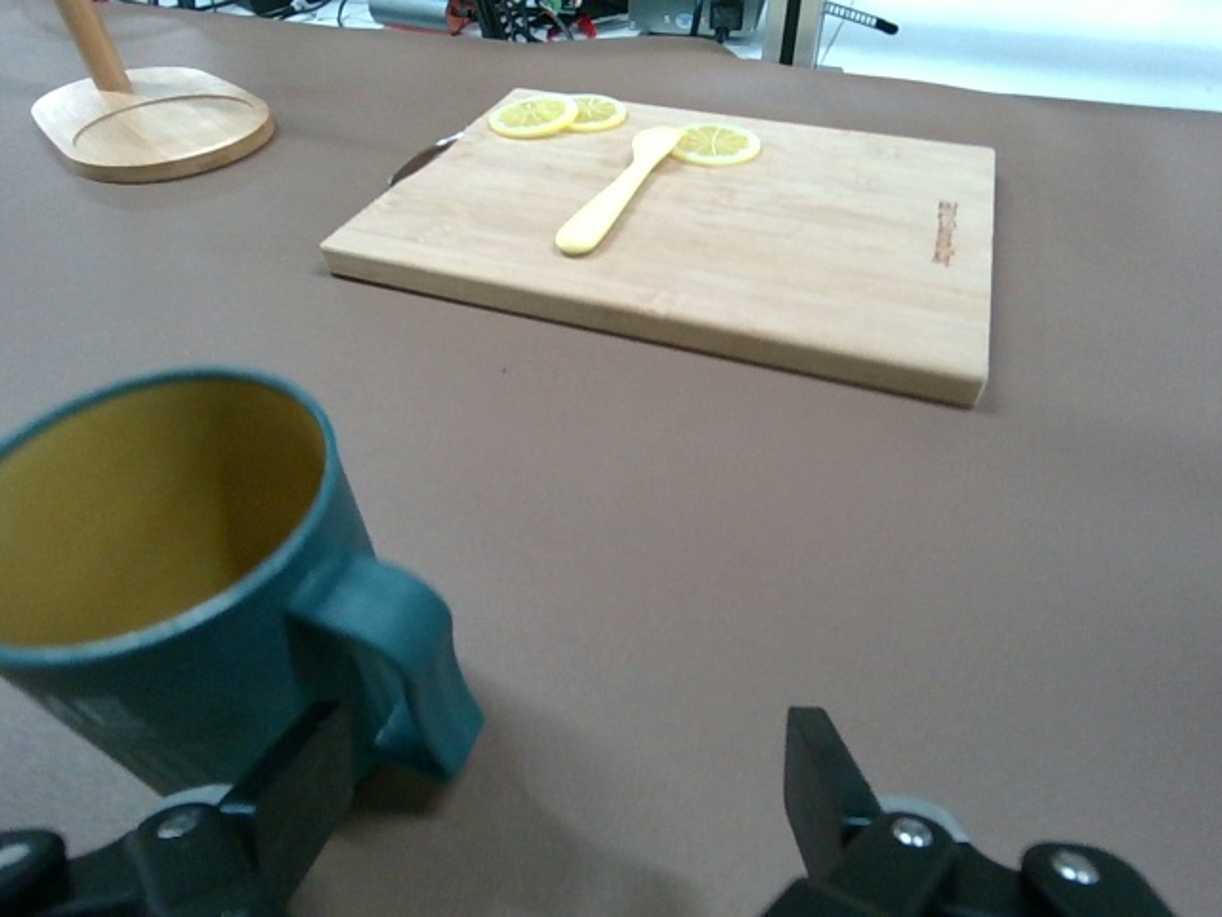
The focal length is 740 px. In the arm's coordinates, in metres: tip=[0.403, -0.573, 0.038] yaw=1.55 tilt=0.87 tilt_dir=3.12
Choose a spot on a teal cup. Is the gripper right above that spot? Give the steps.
Teal cup: pixel (134, 593)
Spot straight below the gripper: (581, 825)
Error right in the image ≈ -0.121 m
Error up in the image ≈ 0.046 m
Image right, in the arm's axes = (cos(yaw), sin(yaw)) = (cos(1.55), sin(1.55)) = (0.021, 1.000)
Image up, in the arm's axes = (-sin(yaw), cos(yaw)) = (-1.000, 0.021)
Move = error right × image right + error up × image up = -0.121 × (0.021, 1.000) + 0.046 × (-1.000, 0.021) = (-0.049, -0.120) m
New position = tip + move = (0.403, -0.573) + (-0.049, -0.120) = (0.354, -0.693) m
Length of the move = √((-0.049)² + (-0.120)²) = 0.130 m
Lined up (within 0.02 m)? 0.130 ≥ 0.02, so no
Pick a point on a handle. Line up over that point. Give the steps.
Handle: pixel (375, 606)
Spot straight below the gripper: (581, 825)
Error right in the image ≈ -0.038 m
Error up in the image ≈ 0.013 m
Image right, in the arm's axes = (cos(yaw), sin(yaw)) = (cos(1.55), sin(1.55)) = (0.021, 1.000)
Image up, in the arm's axes = (-sin(yaw), cos(yaw)) = (-1.000, 0.021)
Move = error right × image right + error up × image up = -0.038 × (0.021, 1.000) + 0.013 × (-1.000, 0.021) = (-0.014, -0.038) m
New position = tip + move = (0.403, -0.573) + (-0.014, -0.038) = (0.389, -0.611) m
Length of the move = √((-0.014)² + (-0.038)²) = 0.040 m
Already lined up (within 0.02 m)? 0.040 ≥ 0.02, so no
